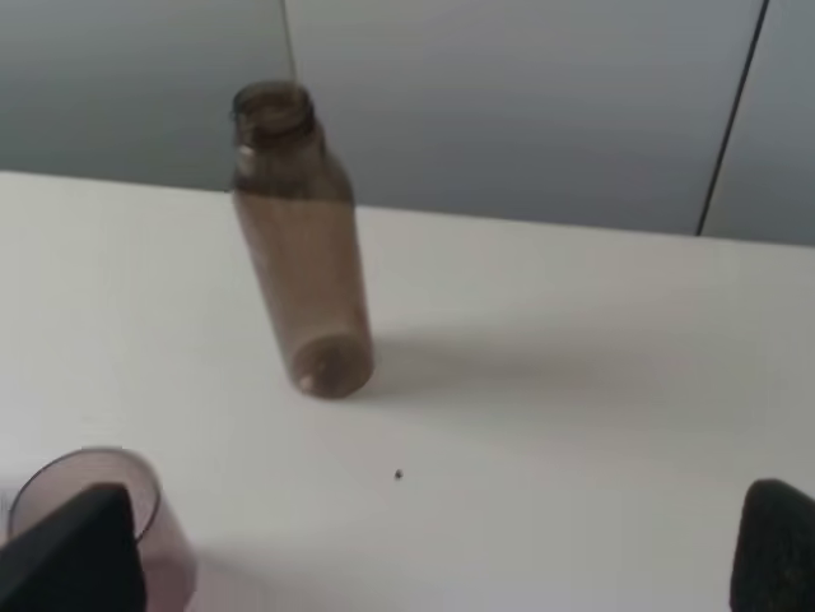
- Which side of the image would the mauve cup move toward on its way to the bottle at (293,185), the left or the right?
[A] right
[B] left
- [A] right
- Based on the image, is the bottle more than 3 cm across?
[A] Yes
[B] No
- [A] Yes
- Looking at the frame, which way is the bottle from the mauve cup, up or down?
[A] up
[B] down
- [A] up
